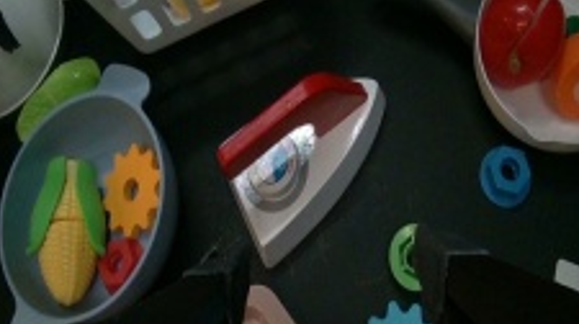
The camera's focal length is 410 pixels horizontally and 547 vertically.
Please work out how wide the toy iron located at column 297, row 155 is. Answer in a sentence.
It's about 75 mm across.
